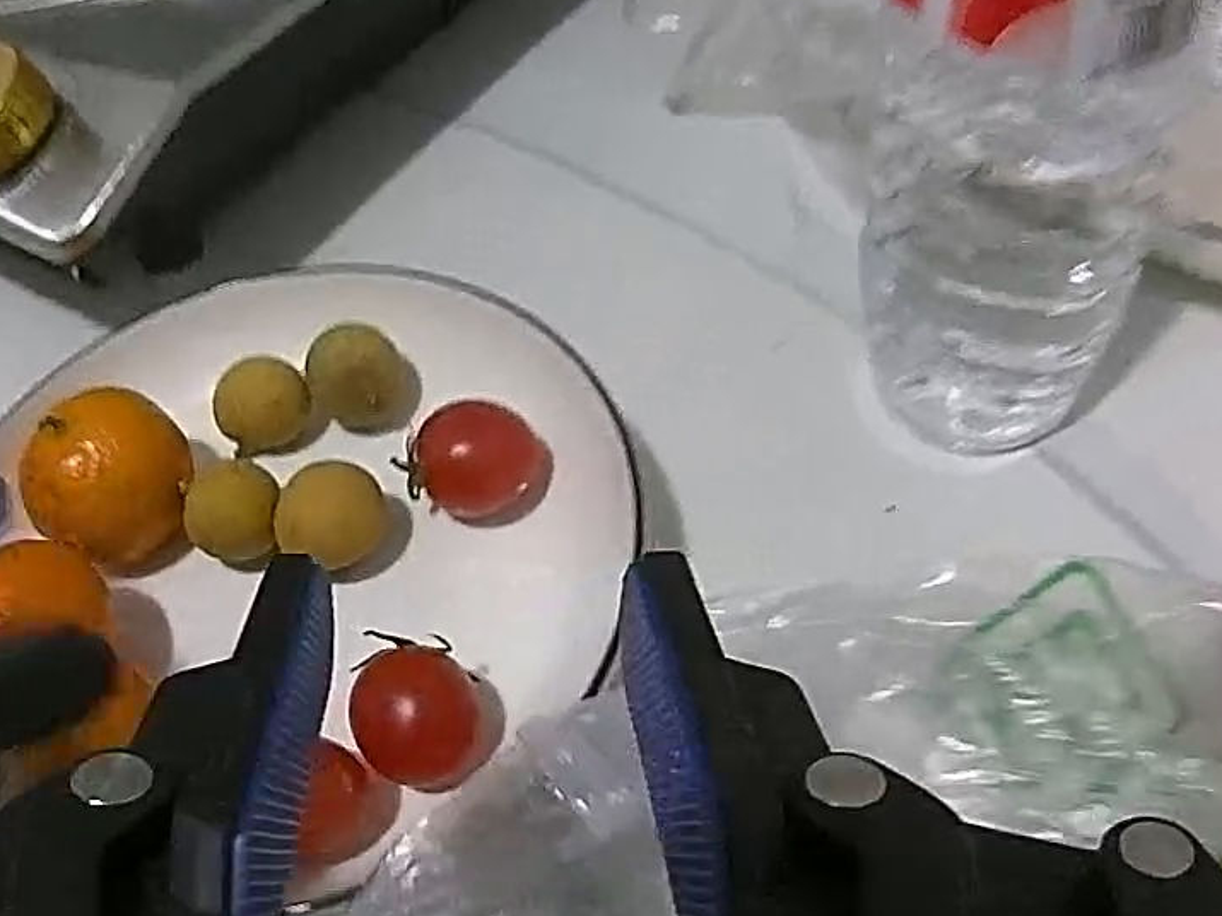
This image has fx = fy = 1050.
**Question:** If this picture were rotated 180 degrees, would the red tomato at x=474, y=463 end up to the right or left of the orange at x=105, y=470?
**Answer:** left

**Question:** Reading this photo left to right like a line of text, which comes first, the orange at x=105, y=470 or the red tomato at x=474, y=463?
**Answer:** the orange

